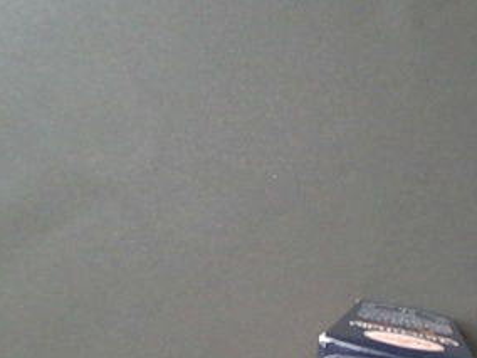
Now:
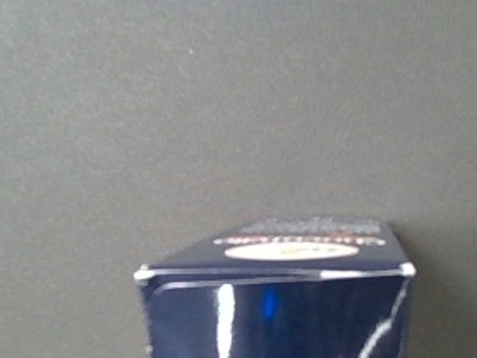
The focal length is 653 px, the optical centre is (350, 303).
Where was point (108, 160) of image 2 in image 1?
[209, 250]
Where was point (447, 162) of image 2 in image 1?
[458, 262]
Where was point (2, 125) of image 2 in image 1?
[136, 222]
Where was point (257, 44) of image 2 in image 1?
[322, 173]
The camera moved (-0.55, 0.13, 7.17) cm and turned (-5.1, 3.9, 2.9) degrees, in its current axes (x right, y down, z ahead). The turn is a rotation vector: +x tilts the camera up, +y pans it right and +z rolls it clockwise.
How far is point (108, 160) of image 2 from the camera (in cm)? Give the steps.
In image 1: (209, 250)
Lens distortion: small
Corrected for the turn = (209, 250) rotated by (5.1, -3.9, -2.9) degrees = (156, 198)
Disparity in x = 156 - 108 = 48 px
Pixels from centre = 156 - 350 = -194 px
Depth = (focal length · move right - pixels from centre · move ahead) / disparity = (653 · (-0.55) - (-194) · 7.17) / 48 = (-359.15 - (-1390.98)) / 48 = 1031.83 / 48 = 21.5 cm
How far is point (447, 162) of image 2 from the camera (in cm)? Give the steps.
In image 1: (458, 262)
Lens distortion: small
Corrected for the turn = (458, 262) rotated by (5.1, -3.9, -2.9) degrees = (410, 199)
Disparity in x = 410 - 447 = -37 px
Pixels from centre = 410 - 350 = 60 px
Depth = (focal length · move right - pixels from centre · move ahead) / disparity = (653 · (-0.55) - 60 · 7.17) / (-37) = (-359.15 - 430.2) / (-37) = -789.35 / (-37) = 21.3 cm
